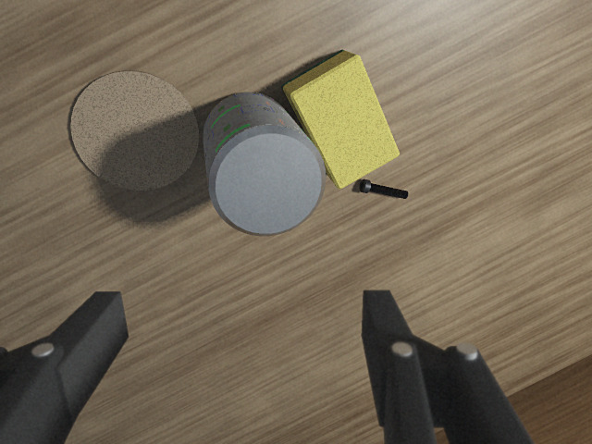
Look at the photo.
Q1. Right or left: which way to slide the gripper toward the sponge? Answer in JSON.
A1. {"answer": "right"}

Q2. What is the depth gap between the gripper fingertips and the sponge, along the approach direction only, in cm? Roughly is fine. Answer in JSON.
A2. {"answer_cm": 23}

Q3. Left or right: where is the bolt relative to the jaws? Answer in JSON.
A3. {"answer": "right"}

